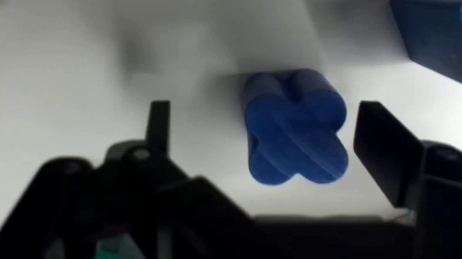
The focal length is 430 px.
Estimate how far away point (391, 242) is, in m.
0.089
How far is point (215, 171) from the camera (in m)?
0.210
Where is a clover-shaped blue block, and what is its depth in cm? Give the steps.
Position in the image: (296, 136)
Endpoints: (246, 128), (342, 125)
Apparent size = √((342 − 246)² + (128 − 125)²) = 96 px
True size ≈ 3.5 cm
Distance from the camera = focal length × true size ÷ apparent size = 430 × 3.5 ÷ 96 = 15.7 cm
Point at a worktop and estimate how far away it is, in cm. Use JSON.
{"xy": [67, 95], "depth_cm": 21.2}
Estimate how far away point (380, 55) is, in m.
0.189
